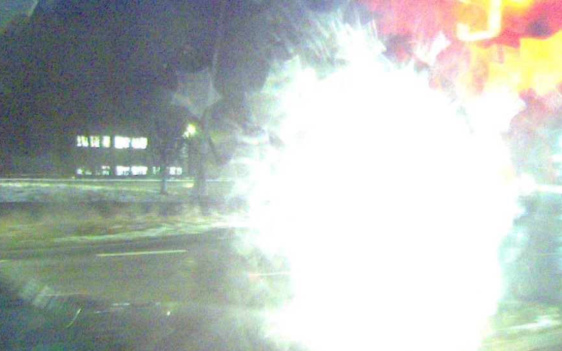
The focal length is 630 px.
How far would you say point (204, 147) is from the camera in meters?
28.5

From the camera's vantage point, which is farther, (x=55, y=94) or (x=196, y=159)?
(x=55, y=94)

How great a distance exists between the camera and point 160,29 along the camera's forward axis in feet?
175

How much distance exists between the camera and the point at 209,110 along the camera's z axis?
2841 cm

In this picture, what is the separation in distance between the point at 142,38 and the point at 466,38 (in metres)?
49.4

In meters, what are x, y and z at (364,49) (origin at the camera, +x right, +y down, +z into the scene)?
(8.56, -12.23, 63.81)

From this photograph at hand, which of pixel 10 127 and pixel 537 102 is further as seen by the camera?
pixel 10 127

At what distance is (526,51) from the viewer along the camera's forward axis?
5.66 meters

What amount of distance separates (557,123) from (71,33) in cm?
4545

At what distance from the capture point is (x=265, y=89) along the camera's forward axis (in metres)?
55.7

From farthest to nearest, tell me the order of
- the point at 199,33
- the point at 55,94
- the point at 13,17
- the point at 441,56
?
the point at 55,94 > the point at 13,17 > the point at 199,33 > the point at 441,56

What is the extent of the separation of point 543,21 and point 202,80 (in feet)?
77.3

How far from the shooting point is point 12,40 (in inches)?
1785

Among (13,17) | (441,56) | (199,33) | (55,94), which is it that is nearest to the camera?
(441,56)

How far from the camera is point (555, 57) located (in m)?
5.67

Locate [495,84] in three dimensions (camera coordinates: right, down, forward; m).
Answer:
(2.04, -0.83, 5.85)

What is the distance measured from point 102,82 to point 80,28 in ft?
15.5

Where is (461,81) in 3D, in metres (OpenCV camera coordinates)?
(1.83, -0.92, 6.26)

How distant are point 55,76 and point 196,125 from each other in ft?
76.4

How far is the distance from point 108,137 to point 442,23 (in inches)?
1857

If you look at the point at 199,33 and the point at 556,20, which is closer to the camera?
the point at 556,20

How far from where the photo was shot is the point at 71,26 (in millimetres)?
46326

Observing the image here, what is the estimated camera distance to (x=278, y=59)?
5082 centimetres
